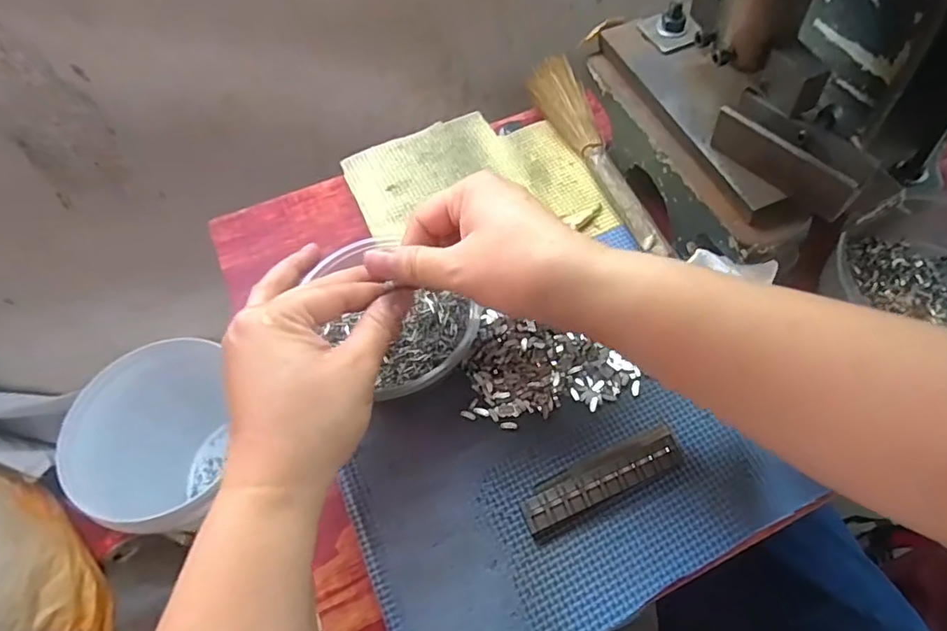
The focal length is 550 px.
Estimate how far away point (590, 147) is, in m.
0.43
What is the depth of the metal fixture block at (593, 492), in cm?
32.6
